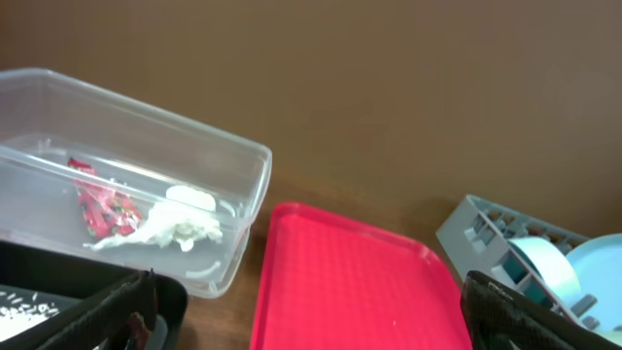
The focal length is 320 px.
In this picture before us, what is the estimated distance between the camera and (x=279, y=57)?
21.49 inches

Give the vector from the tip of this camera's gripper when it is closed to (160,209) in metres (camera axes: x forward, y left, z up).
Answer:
(0.189, 0.136, 0.003)

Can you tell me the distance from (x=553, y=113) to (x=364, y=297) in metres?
0.51

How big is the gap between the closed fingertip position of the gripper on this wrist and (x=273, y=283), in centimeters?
29.4

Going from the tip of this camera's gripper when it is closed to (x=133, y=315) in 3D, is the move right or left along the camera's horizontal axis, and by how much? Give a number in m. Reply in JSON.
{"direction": "left", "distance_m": 0.047}

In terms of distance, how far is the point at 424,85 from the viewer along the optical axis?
569mm

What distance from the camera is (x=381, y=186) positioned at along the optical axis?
0.66 m

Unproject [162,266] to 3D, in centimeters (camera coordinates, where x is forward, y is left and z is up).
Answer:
(32.7, 15.5, -9.5)

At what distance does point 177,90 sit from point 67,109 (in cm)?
18.9

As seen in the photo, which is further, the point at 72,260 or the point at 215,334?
the point at 215,334

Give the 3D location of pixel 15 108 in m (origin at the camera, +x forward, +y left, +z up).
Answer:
(0.375, 0.356, 0.081)

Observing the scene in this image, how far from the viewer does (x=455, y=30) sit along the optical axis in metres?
0.53

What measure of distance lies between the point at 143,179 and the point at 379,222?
408 mm

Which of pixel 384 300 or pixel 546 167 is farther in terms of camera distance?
pixel 546 167

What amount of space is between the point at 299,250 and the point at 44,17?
56.3 centimetres

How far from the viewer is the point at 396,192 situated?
0.67 metres

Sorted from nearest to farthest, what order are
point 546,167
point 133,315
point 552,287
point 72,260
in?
point 133,315 < point 72,260 < point 552,287 < point 546,167

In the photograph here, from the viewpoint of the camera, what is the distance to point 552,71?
561 millimetres

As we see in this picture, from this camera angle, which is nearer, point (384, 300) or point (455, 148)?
point (384, 300)

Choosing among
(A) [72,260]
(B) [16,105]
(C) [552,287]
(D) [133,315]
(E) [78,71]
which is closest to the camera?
(D) [133,315]

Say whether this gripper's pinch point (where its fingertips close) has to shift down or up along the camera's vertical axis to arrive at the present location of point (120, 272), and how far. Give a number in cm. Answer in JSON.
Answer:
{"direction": "down", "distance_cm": 4.8}

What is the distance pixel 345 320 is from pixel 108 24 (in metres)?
0.58

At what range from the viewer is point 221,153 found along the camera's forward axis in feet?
1.43

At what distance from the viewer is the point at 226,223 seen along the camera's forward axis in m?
0.30

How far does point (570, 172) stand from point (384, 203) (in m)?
0.39

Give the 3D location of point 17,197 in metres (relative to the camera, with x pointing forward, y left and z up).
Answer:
(0.276, 0.261, -0.019)

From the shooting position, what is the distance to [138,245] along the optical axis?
330mm
